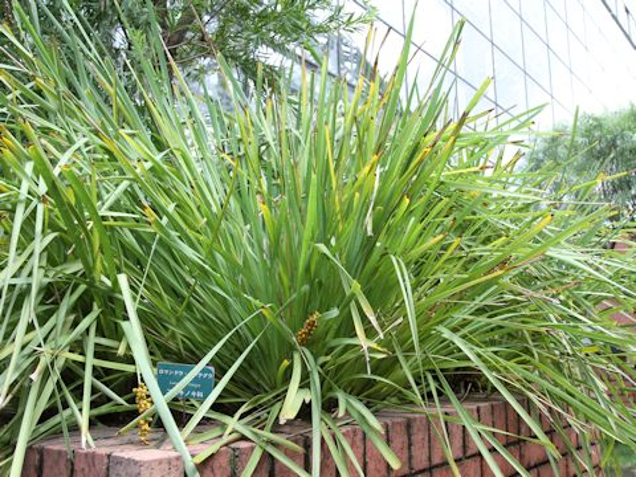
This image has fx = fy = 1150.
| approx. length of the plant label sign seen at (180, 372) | 0.1 m. |
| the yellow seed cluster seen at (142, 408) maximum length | 0.1 m. |
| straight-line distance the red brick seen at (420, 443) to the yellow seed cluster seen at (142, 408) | 0.6 m. |
